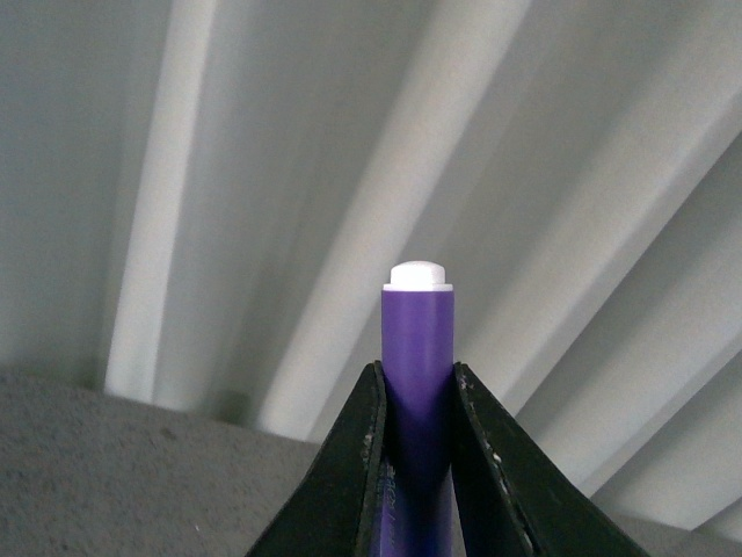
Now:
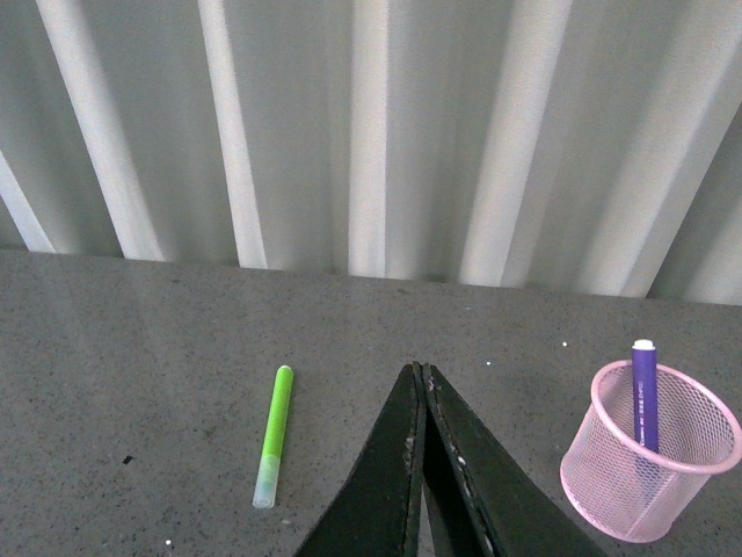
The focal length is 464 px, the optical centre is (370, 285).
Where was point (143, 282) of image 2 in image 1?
out of view
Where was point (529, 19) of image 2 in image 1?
[407, 138]
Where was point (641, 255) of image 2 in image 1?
hidden
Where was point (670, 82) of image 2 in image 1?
[546, 264]
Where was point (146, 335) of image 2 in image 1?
out of view
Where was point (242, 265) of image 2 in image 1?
out of view
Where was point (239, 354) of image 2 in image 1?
out of view
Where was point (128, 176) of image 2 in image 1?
out of view
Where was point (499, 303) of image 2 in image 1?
[296, 471]
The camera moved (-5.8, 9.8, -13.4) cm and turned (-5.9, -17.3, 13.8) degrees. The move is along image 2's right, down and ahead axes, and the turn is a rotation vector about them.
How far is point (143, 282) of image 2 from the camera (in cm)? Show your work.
Same point in image 1: out of view, so can't triangulate
Depth ≈ 56.9 cm
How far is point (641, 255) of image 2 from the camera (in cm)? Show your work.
Same point in image 1: hidden, so can't triangulate
Depth ≈ 54.6 cm
